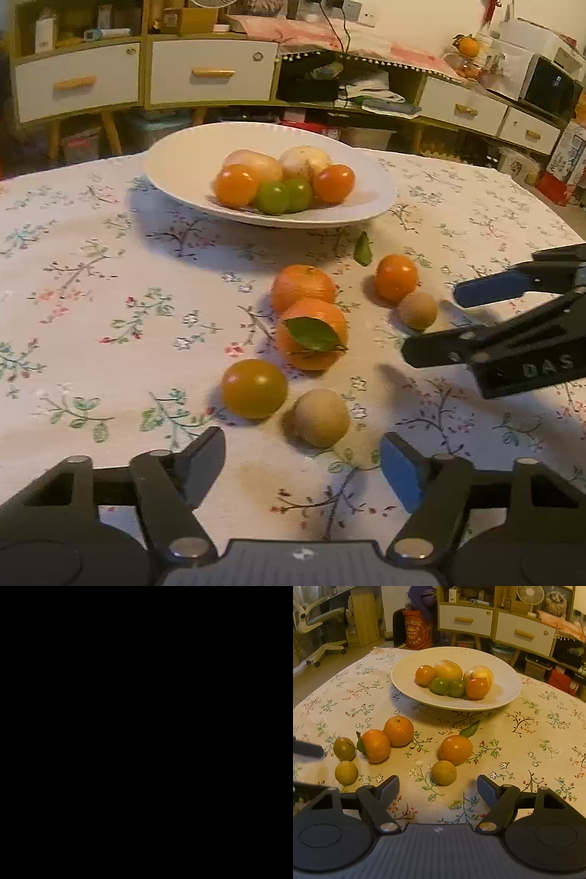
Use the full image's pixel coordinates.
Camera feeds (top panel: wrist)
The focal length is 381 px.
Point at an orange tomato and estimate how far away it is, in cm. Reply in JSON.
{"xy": [396, 278], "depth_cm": 24.6}
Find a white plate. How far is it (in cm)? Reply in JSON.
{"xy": [191, 169], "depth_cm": 29.3}
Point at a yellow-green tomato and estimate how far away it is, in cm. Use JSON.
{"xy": [254, 388], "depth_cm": 16.9}
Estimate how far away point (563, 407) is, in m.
0.22
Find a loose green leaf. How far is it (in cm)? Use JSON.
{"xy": [363, 249], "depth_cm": 29.2}
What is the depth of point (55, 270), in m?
0.22
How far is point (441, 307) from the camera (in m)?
0.26
